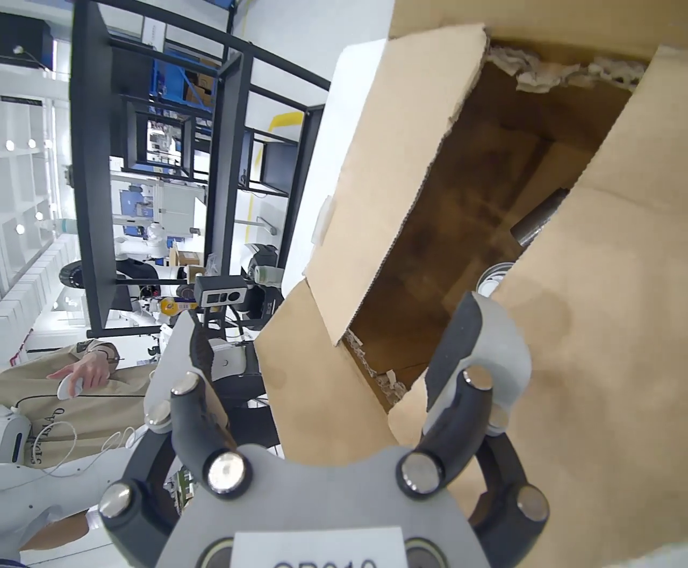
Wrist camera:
d_depth(the point at x=510, y=148, the point at x=399, y=407) ... 6 centimeters
d_depth(the point at x=386, y=158, the point at x=534, y=444) ... 8 centimeters
d_depth(the point at x=339, y=389, the point at x=573, y=285) ... 12 centimeters
Euclidean distance the point at x=356, y=451 to the point at x=534, y=444 ... 13 centimeters
measured depth of the dark cylinder near x=539, y=215 ... 22 centimeters
camera range to the point at x=356, y=451 ... 20 centimeters
